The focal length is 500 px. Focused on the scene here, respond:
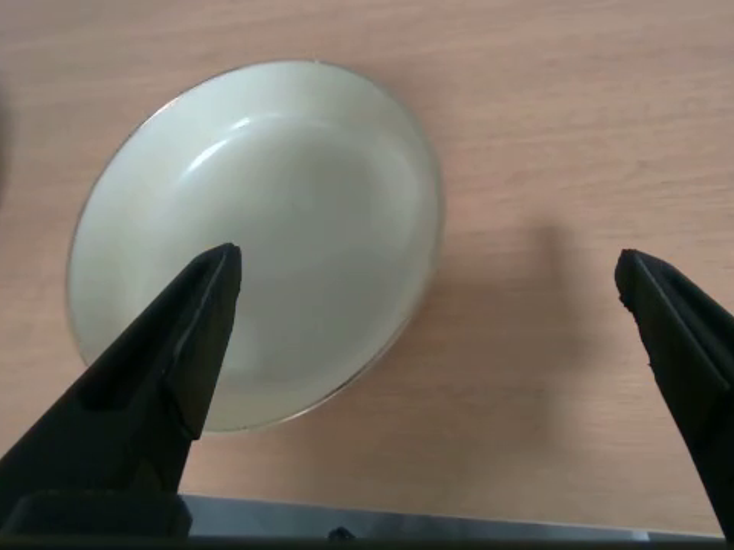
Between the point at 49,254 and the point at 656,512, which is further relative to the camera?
the point at 49,254

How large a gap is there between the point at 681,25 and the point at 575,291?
127 mm

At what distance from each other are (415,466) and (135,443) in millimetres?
99

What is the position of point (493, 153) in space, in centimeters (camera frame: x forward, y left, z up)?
(19.2, -4.9, 4.8)

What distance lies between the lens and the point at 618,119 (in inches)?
7.24

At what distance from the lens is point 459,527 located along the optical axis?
14.6 cm

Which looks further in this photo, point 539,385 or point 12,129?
point 12,129

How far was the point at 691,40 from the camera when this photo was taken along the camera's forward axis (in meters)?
0.19

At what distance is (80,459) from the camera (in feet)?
0.23

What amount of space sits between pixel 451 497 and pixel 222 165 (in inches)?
6.16

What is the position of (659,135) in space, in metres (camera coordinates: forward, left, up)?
(0.177, -0.108, 0.052)

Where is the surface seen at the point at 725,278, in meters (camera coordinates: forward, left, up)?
(0.151, -0.114, -0.001)

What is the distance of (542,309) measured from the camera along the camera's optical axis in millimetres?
162

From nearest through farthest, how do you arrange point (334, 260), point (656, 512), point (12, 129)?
point (656, 512), point (334, 260), point (12, 129)

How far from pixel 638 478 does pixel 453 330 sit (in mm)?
69

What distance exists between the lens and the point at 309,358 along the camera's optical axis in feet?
0.58

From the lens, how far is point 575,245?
16.8 centimetres

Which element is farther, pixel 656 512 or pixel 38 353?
pixel 38 353

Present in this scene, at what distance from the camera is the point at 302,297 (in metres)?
0.19

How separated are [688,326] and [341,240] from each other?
12.6 cm

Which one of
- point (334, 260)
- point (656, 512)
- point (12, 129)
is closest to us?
point (656, 512)

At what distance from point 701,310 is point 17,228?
276mm

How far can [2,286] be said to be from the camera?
9.03 inches
